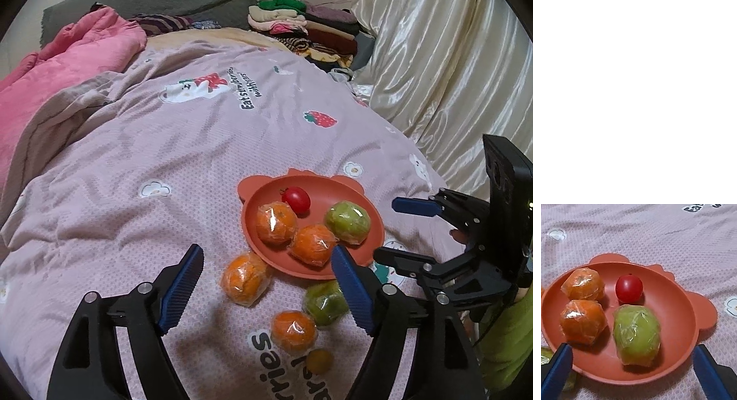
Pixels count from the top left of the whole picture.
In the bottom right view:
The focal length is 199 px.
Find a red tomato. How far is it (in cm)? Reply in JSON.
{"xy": [629, 288], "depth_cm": 20.1}
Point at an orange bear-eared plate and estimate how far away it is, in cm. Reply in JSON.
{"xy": [677, 290], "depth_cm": 19.2}
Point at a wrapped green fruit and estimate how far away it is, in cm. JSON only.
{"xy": [636, 336], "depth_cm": 13.9}
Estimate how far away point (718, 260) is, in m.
0.232
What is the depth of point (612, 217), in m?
0.293
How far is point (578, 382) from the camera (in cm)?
15.8
